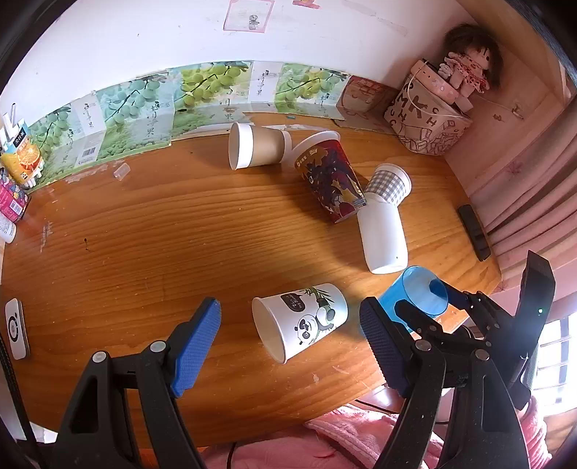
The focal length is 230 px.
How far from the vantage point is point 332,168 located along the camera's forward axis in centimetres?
28.1

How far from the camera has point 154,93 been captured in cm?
30.2

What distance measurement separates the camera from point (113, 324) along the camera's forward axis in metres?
0.193

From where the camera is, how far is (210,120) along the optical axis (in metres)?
0.364

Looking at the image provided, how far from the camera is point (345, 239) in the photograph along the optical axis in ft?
1.047

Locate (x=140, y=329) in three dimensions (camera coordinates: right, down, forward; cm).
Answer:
(-17.3, 10.9, 20.3)

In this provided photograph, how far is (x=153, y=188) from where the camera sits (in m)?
0.282

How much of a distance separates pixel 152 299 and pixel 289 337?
0.550 ft

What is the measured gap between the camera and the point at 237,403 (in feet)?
0.638

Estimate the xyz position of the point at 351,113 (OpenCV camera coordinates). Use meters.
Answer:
(0.154, -0.299, 0.481)

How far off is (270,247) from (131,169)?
0.260 m

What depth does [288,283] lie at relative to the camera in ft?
0.891

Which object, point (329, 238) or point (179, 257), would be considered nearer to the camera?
point (179, 257)

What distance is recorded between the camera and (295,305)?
7.94 inches

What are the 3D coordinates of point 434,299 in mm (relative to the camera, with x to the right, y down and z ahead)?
(155, 67, 194)

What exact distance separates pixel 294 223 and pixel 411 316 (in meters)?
0.195

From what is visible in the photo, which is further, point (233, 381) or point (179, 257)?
point (179, 257)

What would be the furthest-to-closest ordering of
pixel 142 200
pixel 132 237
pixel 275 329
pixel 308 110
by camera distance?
pixel 308 110 → pixel 142 200 → pixel 132 237 → pixel 275 329

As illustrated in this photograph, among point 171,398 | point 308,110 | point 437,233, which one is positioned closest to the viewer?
point 171,398

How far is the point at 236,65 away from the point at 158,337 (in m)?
0.446

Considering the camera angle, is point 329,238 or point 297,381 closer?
point 297,381

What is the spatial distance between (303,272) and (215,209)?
5.70 inches

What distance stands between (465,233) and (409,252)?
0.231 metres
